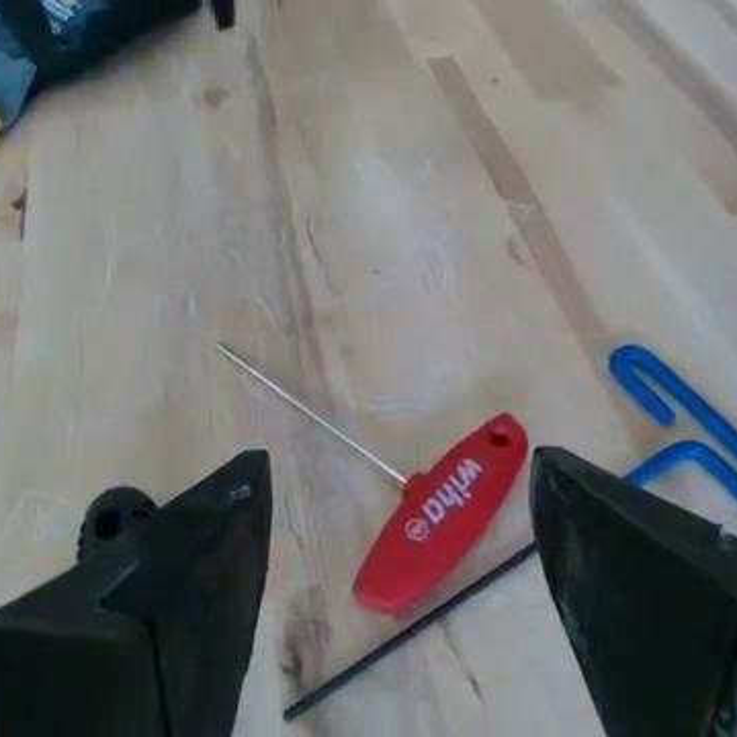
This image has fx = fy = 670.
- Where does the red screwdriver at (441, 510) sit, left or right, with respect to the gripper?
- right
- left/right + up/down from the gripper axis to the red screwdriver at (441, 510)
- 0.019 m to the right, 0.058 m down
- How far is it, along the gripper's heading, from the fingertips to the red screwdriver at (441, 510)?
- roughly 0.079 m
